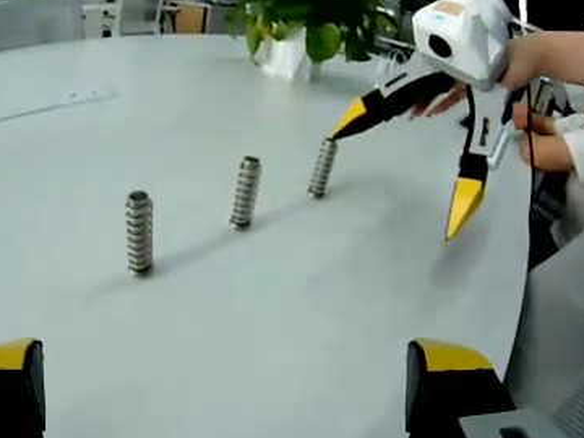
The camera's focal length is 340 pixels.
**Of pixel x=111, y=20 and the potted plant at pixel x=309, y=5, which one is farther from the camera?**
pixel x=111, y=20

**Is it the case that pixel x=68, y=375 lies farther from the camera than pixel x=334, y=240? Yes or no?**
No

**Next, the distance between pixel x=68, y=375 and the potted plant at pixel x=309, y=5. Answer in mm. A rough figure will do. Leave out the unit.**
670

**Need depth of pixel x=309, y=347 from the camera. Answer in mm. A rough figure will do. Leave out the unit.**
189

